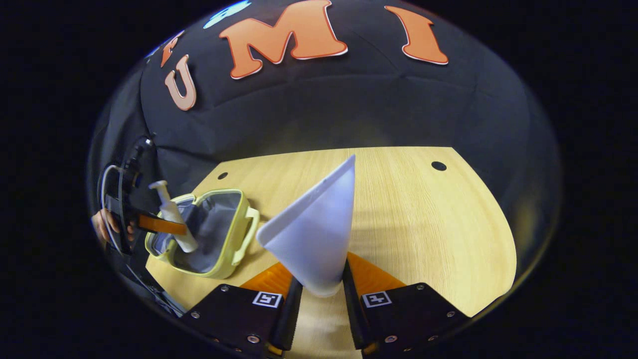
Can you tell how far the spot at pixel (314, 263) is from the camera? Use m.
0.084 m from the camera.
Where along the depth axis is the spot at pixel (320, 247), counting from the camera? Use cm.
Approximately 8.2 cm.
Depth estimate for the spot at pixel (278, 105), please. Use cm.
Close to 43.9 cm.
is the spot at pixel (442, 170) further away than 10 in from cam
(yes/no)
Yes.
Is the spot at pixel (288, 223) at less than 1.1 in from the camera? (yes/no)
No.
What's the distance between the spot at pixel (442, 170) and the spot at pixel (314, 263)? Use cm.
About 50.4 cm.
